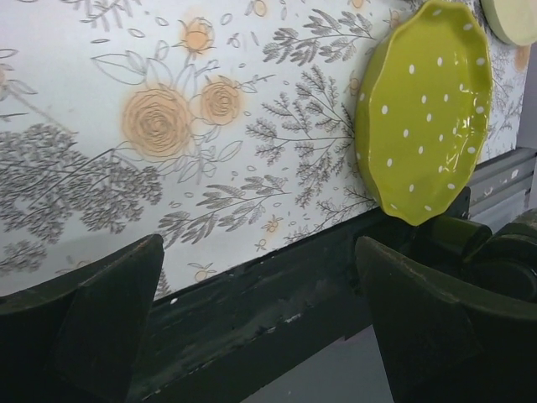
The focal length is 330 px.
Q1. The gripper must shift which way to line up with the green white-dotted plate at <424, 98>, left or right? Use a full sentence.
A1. Horizontally, the green white-dotted plate at <424, 98> is offset from the gripper to the right.

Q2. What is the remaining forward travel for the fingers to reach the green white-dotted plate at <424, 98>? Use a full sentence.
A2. The fingertips would draw even with the green white-dotted plate at <424, 98> after a forward move of 18.8 centimetres.

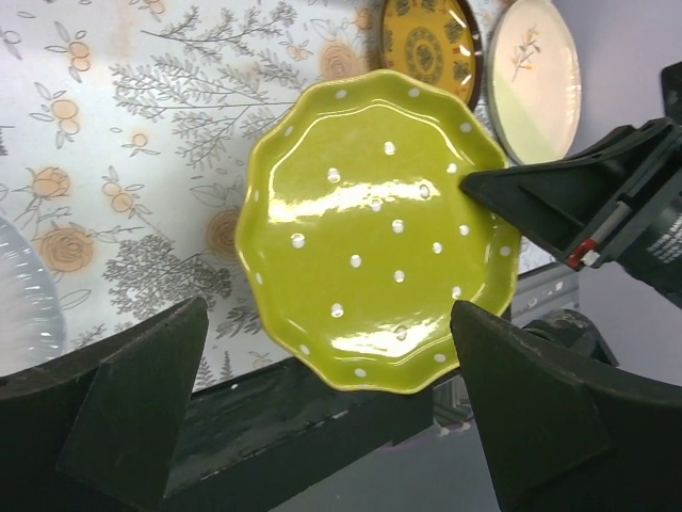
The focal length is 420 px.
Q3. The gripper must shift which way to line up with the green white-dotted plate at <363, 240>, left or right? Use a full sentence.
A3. Horizontally, the green white-dotted plate at <363, 240> is offset from the gripper to the right.

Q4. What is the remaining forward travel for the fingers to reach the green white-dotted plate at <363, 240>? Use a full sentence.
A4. The fingertips would draw even with the green white-dotted plate at <363, 240> after a forward move of 9.6 centimetres.

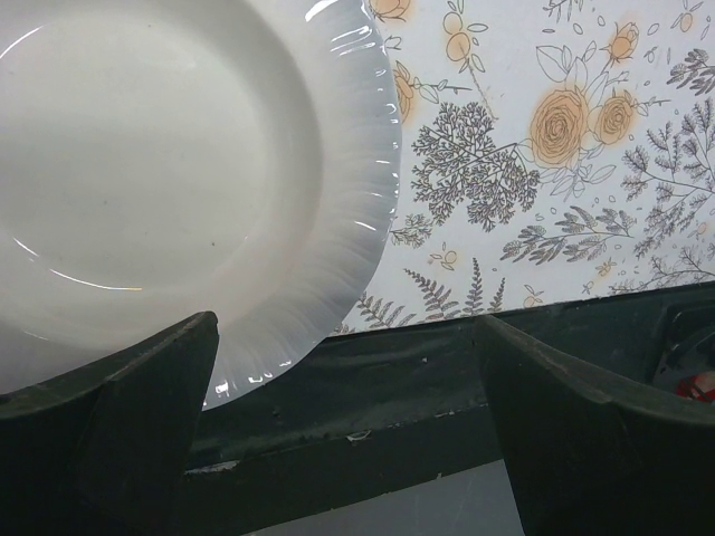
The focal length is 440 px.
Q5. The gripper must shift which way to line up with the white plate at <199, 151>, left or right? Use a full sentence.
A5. Horizontally, the white plate at <199, 151> is offset from the gripper to the left.

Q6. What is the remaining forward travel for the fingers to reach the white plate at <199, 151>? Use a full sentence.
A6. The fingertips would draw even with the white plate at <199, 151> after a forward move of 5.5 centimetres.

